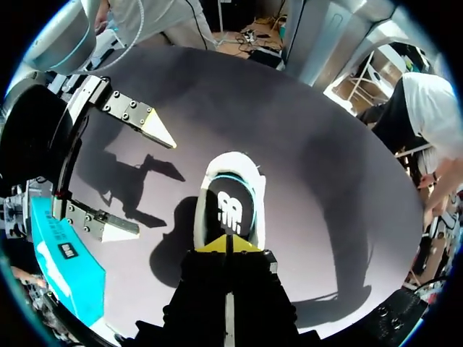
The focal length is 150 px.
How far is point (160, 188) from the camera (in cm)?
25.9
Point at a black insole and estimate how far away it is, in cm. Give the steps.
Pixel: (228, 199)
Endpoints: (206, 209), (253, 207)
Apparent size = sqrt((253 - 206)^2 + (209 - 207)^2) = 47 px
True size ≈ 5.3 cm
Distance from the camera = focal length * true size / apparent size = 150 * 5.3 / 47 = 16.9 cm
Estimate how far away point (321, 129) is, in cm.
25.7
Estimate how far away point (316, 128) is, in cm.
25.7
